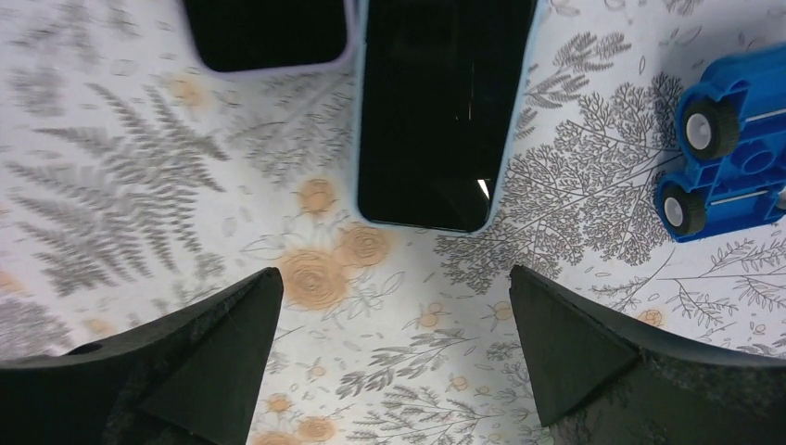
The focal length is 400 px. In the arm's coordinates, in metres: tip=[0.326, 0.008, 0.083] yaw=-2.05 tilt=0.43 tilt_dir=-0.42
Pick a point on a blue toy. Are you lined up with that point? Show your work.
Blue toy: pixel (733, 162)
Going straight down, the gripper lands at: (399, 208)
Gap right in the picture ≈ 0.149 m
Gap up in the picture ≈ 0.030 m
Picture right, in the arm's axes = (cos(yaw), sin(yaw)) = (cos(-2.05), sin(-2.05)) = (-0.461, -0.887)
Picture up, in the arm's axes = (-sin(yaw), cos(yaw)) = (0.887, -0.461)
Move = gap right × picture right + gap up × picture up = 0.149 × (-0.461, -0.887) + 0.030 × (0.887, -0.461) = (-0.042, -0.146) m
Target = tip + move = (0.326, 0.008) + (-0.042, -0.146) = (0.284, -0.138) m
Length of the move = √((-0.042)² + (-0.146)²) = 0.152 m
Lined up (within 0.02 m)? 0.152 ≥ 0.02, so no
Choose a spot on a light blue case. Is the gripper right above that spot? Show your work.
Light blue case: pixel (355, 147)
Going straight down, the gripper lands at: (399, 208)
Gap right in the picture ≈ -0.021 m
Gap up in the picture ≈ 0.032 m
Picture right, in the arm's axes = (cos(yaw), sin(yaw)) = (cos(-2.05), sin(-2.05)) = (-0.461, -0.887)
Picture up, in the arm's axes = (-sin(yaw), cos(yaw)) = (0.887, -0.461)
Move = gap right × picture right + gap up × picture up = -0.021 × (-0.461, -0.887) + 0.032 × (0.887, -0.461) = (0.038, 0.004) m
Target = tip + move = (0.326, 0.008) + (0.038, 0.004) = (0.364, 0.012) m
Length of the move = √(0.038² + 0.004²) = 0.038 m
Lined up (within 0.02 m)? 0.038 ≥ 0.02, so no
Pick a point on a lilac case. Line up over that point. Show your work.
Lilac case: pixel (264, 32)
Going straight down, the gripper lands at: (399, 208)
Gap right in the picture ≈ -0.058 m
Gap up in the picture ≈ 0.083 m
Picture right, in the arm's axes = (cos(yaw), sin(yaw)) = (cos(-2.05), sin(-2.05)) = (-0.461, -0.887)
Picture up, in the arm's axes = (-sin(yaw), cos(yaw)) = (0.887, -0.461)
Move = gap right × picture right + gap up × picture up = -0.058 × (-0.461, -0.887) + 0.083 × (0.887, -0.461) = (0.100, 0.013) m
Target = tip + move = (0.326, 0.008) + (0.100, 0.013) = (0.426, 0.021) m
Length of the move = √(0.100² + 0.013²) = 0.101 m
Lined up already (within 0.02 m)? 0.101 ≥ 0.02, so no
